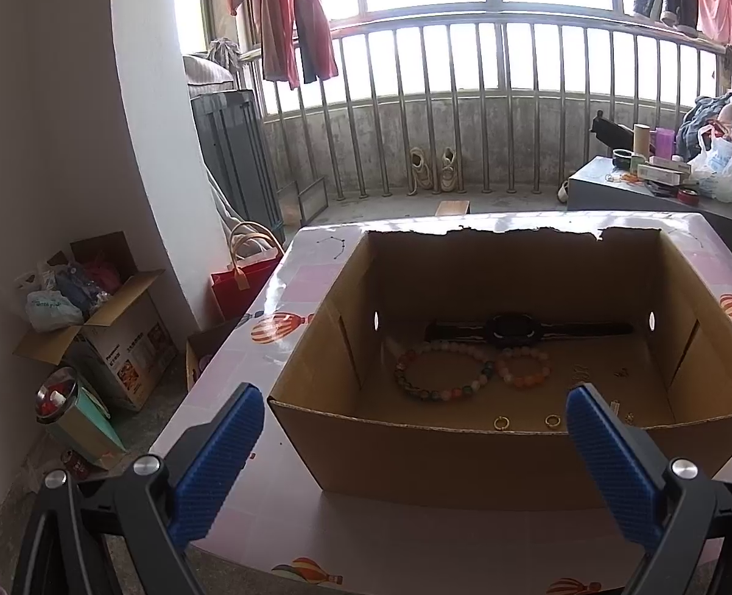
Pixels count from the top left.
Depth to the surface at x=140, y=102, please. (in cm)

79.1 centimeters

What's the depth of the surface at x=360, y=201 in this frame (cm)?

217.7 centimeters

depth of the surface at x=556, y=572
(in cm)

17.3 centimeters

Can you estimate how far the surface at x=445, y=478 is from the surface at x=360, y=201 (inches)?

82.2 inches

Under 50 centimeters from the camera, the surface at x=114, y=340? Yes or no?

No

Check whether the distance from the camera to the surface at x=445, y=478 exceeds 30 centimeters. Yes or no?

No

